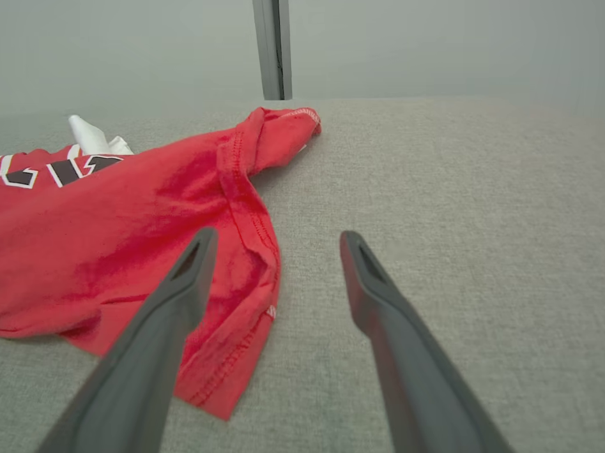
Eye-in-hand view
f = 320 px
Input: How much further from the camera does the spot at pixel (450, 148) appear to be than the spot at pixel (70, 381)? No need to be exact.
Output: 13 cm
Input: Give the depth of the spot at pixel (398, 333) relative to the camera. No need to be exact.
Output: 7 cm
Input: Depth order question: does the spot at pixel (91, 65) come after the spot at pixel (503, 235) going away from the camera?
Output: yes
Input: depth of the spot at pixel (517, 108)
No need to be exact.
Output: 35 cm
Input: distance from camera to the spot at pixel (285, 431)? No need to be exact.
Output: 13 cm
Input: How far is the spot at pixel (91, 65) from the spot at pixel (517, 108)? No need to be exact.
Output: 79 cm
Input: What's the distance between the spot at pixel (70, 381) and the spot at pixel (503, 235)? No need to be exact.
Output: 26 cm
